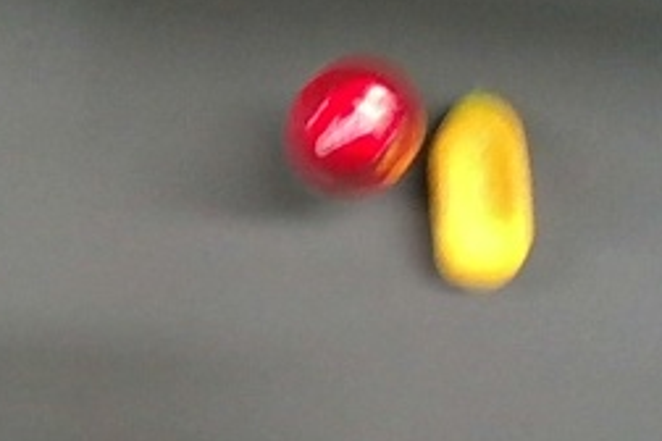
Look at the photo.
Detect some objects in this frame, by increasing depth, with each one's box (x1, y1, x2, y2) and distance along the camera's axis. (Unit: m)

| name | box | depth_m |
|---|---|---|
| red shiny ball | [286, 58, 428, 194] | 0.352 |
| yellow oval object | [428, 92, 536, 291] | 0.451 |

